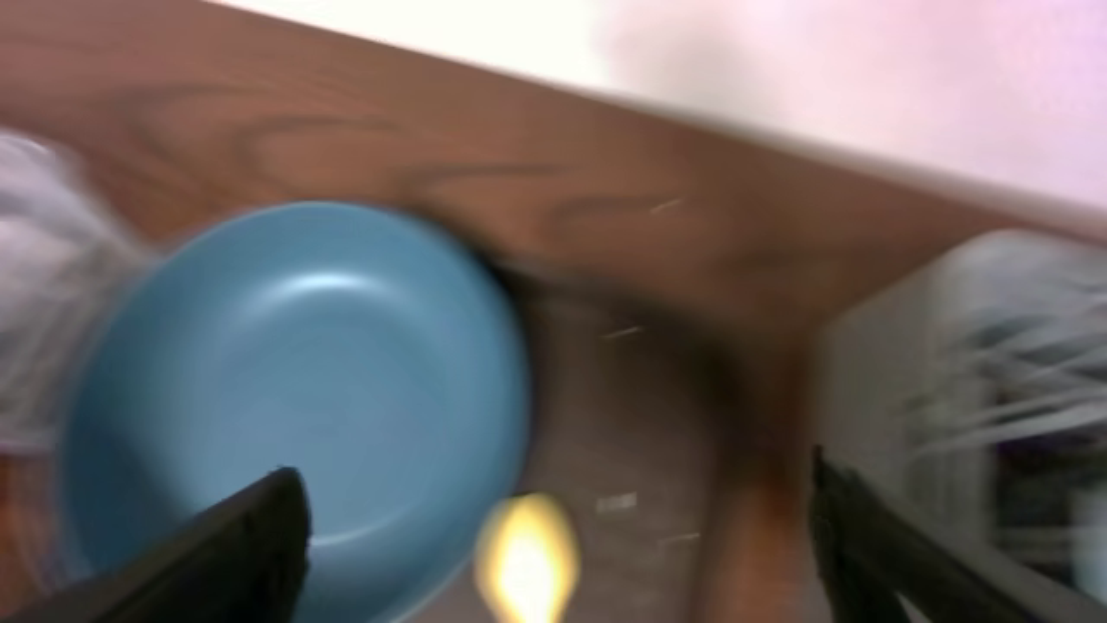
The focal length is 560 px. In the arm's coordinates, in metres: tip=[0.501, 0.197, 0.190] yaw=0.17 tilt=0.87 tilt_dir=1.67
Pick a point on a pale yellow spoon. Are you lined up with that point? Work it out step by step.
Pale yellow spoon: pixel (528, 559)
Spot straight below the gripper: (517, 549)
Gap right in the image ≈ 0.005 m
Gap up in the image ≈ -0.004 m
Image right, in the arm's axes = (cos(yaw), sin(yaw)) = (cos(0.17), sin(0.17)) = (0.986, 0.169)
Image up, in the arm's axes = (-sin(yaw), cos(yaw)) = (-0.169, 0.986)
Move = gap right × image right + gap up × image up = 0.005 × (0.986, 0.169) + (-0.004) × (-0.169, 0.986) = (0.006, -0.003) m
Target = tip + move = (0.501, 0.197) + (0.006, -0.003) = (0.507, 0.194) m
Length of the move = √(0.006² + (-0.003)²) = 0.007 m
Lined up (within 0.02 m)? 0.007 < 0.02, so yes
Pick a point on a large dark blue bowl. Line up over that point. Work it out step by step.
Large dark blue bowl: pixel (308, 348)
Spot straight below the gripper: (517, 549)
Gap right in the image ≈ -0.114 m
Gap up in the image ≈ 0.098 m
Image right, in the arm's axes = (cos(yaw), sin(yaw)) = (cos(0.17), sin(0.17)) = (0.986, 0.169)
Image up, in the arm's axes = (-sin(yaw), cos(yaw)) = (-0.169, 0.986)
Move = gap right × image right + gap up × image up = -0.114 × (0.986, 0.169) + 0.098 × (-0.169, 0.986) = (-0.129, 0.077) m
Target = tip + move = (0.501, 0.197) + (-0.129, 0.077) = (0.372, 0.274) m
Length of the move = √((-0.129)² + 0.077²) = 0.150 m
Already lined up (within 0.02 m)? 0.150 ≥ 0.02, so no
